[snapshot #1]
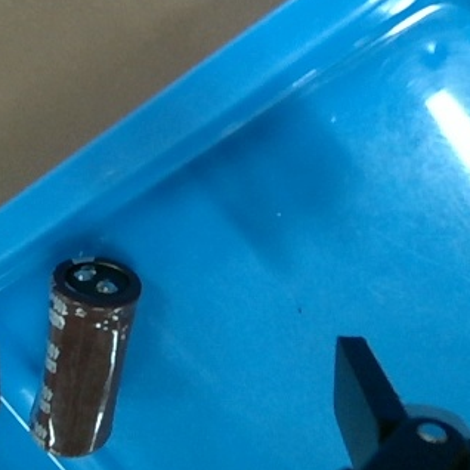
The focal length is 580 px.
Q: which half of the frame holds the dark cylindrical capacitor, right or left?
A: left
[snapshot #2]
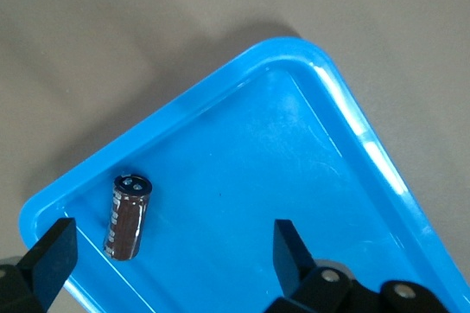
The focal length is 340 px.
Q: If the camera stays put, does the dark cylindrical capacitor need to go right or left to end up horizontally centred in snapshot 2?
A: right
